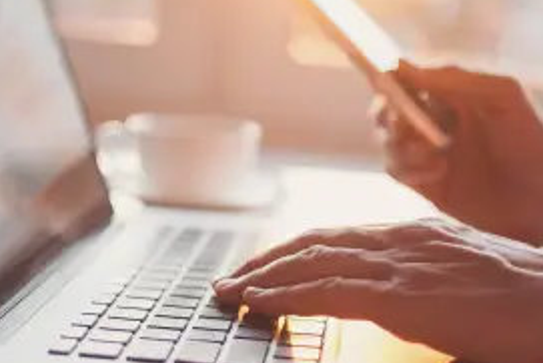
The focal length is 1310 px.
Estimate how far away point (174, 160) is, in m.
1.07
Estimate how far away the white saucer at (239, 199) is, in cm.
107.5
